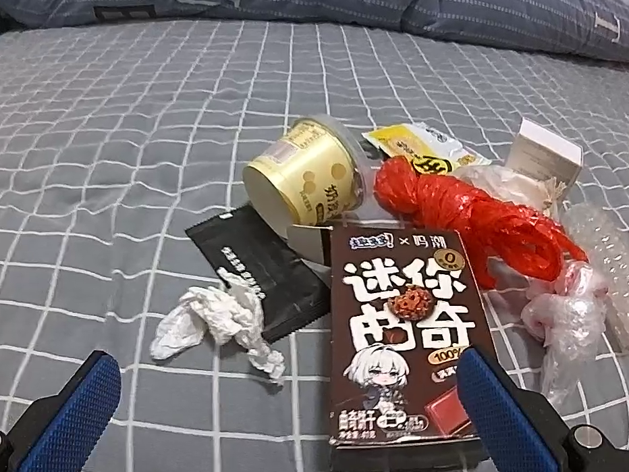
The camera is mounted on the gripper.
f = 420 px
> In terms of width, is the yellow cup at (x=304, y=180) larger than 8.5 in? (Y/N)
N
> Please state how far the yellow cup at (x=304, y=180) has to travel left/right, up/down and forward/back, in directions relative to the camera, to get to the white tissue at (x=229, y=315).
left: 2.0 in, down: 3.7 in, back: 1.9 in
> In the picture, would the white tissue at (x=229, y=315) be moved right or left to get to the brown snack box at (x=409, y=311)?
right
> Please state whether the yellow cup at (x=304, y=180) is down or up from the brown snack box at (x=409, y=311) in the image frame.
up
